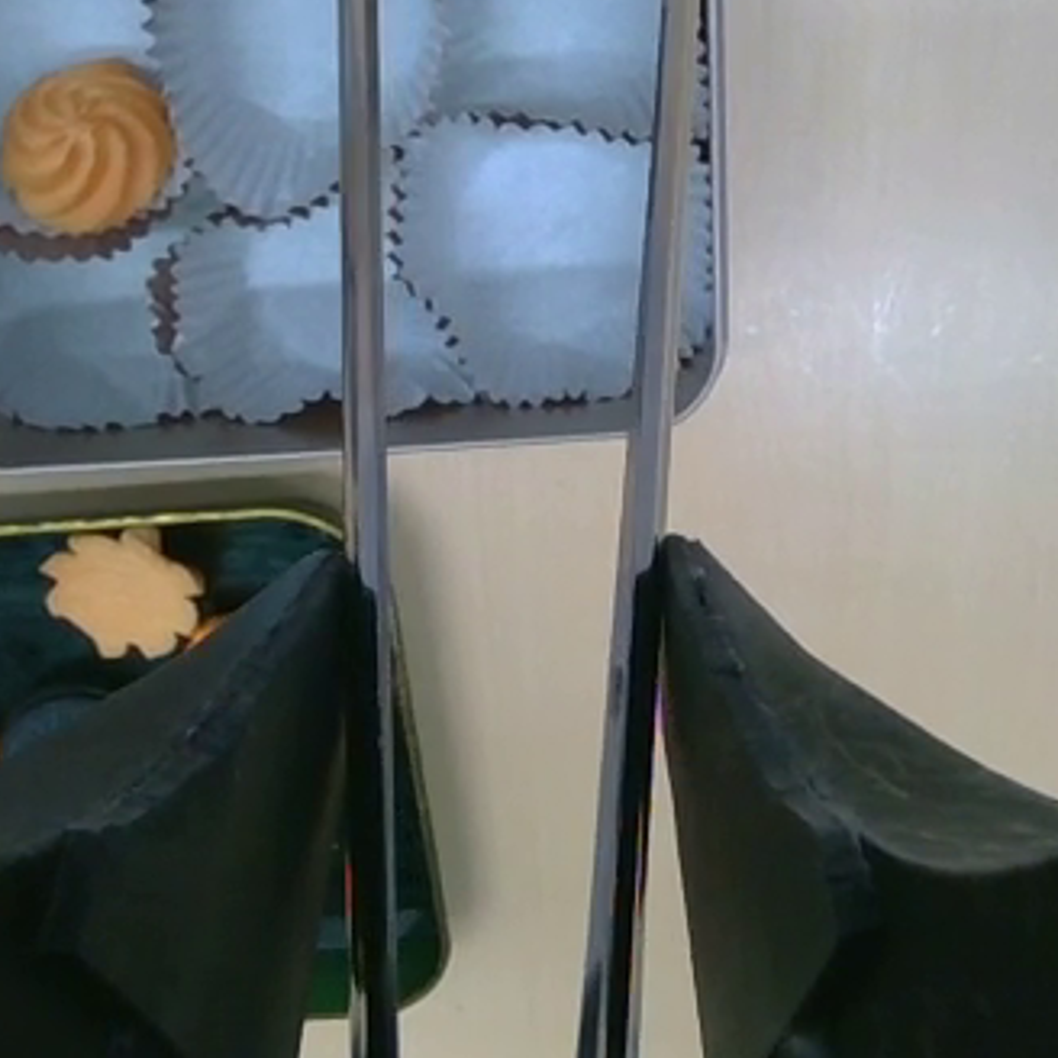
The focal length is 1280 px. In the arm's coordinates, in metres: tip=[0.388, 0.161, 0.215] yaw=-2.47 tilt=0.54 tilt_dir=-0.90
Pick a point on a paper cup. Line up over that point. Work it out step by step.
Paper cup: at (520, 214)
Going straight down, the gripper lands at: (529, 271)
Offset right in the image ≈ -0.002 m
Offset up in the image ≈ 0.013 m
Image right, in the arm's axes = (cos(yaw), sin(yaw)) = (cos(-2.47), sin(-2.47)) = (-0.783, -0.622)
Image up, in the arm's axes = (-sin(yaw), cos(yaw)) = (0.622, -0.783)
Move = offset right · image right + offset up · image up = -0.002 · (-0.783, -0.622) + 0.013 · (0.622, -0.783) = (0.010, -0.009) m
Target = tip + move = (0.388, 0.161) + (0.010, -0.009) = (0.398, 0.152) m
Distance to move = √(0.010² + (-0.009)²) = 0.013 m
Lined up before the move (within 0.02 m)? 0.013 < 0.02, so yes
